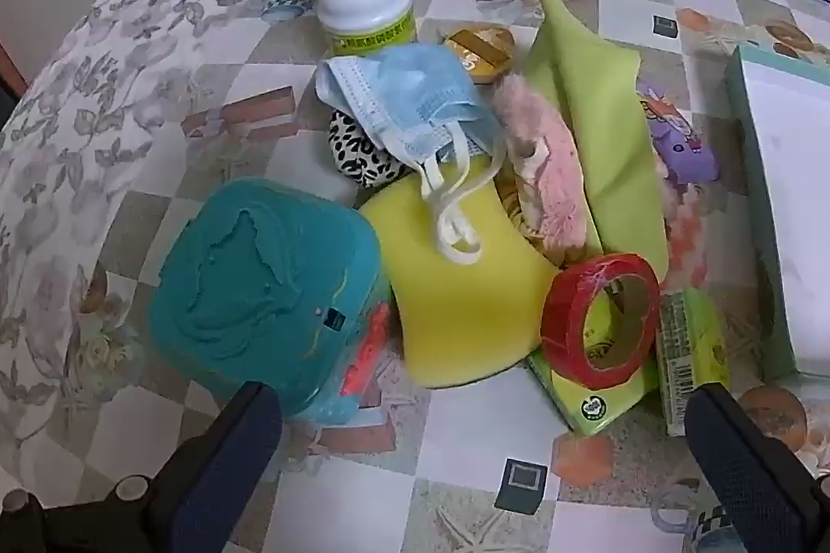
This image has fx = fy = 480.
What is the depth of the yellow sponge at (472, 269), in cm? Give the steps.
Actual size ≈ 6.2 cm
Edges: (394, 292), (538, 251)
Apparent size = √((538 - 394)² + (292 - 251)²) = 150 px
Depth = focal length × actual size / apparent size = 480 × 6.2 / 150 = 19.8 cm
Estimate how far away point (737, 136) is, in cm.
28.4
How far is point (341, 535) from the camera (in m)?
0.189
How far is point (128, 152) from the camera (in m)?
0.290
